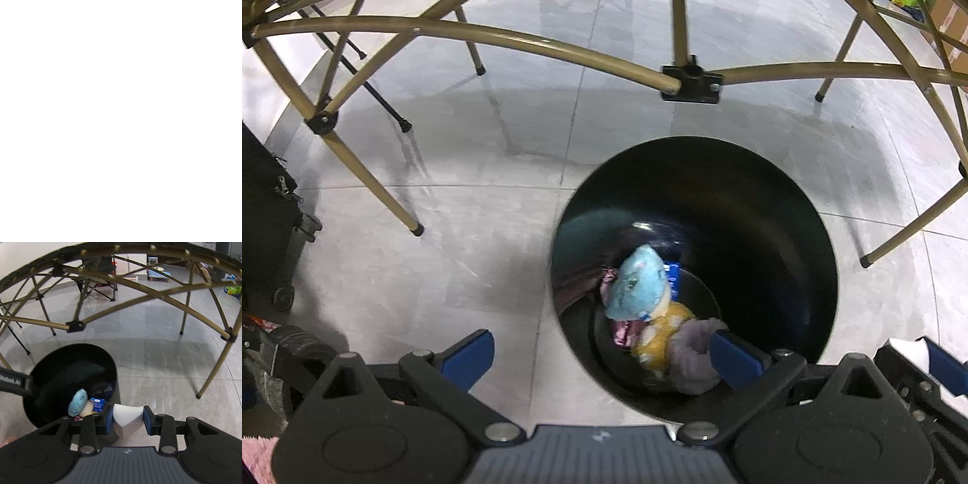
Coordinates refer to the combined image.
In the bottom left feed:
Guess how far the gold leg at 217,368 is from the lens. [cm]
About 35.5 cm

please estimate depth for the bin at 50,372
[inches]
About 13.4 in

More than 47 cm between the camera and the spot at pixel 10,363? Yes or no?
Yes

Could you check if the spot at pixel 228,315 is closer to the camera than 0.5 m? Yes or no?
No

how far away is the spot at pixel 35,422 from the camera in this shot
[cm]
About 21.1 cm

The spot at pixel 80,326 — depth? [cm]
About 31.8 cm

